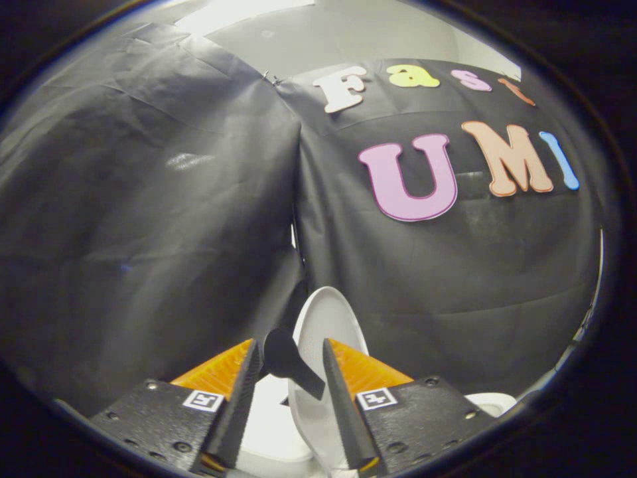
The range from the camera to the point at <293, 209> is 0.67 metres.
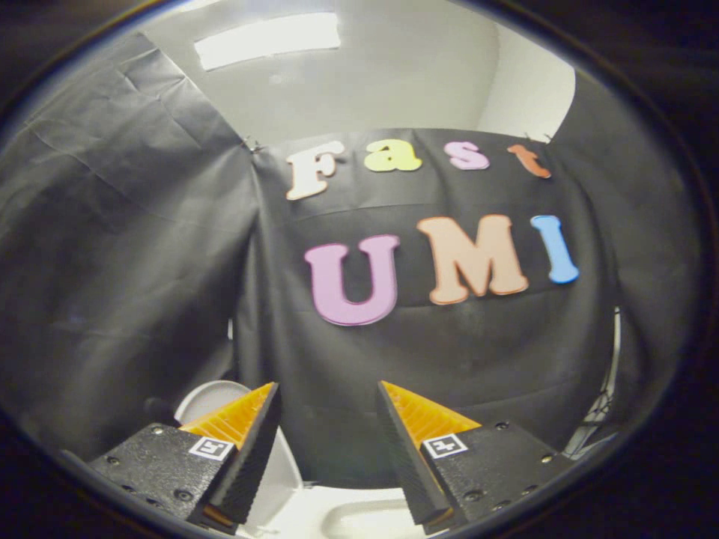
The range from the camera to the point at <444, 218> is 0.80 metres.
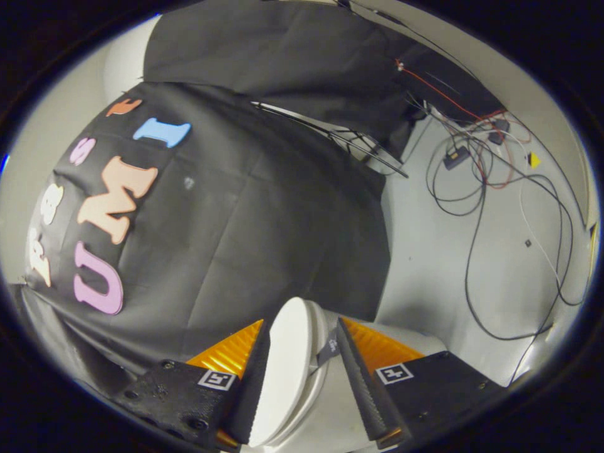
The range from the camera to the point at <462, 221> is 0.39 metres.
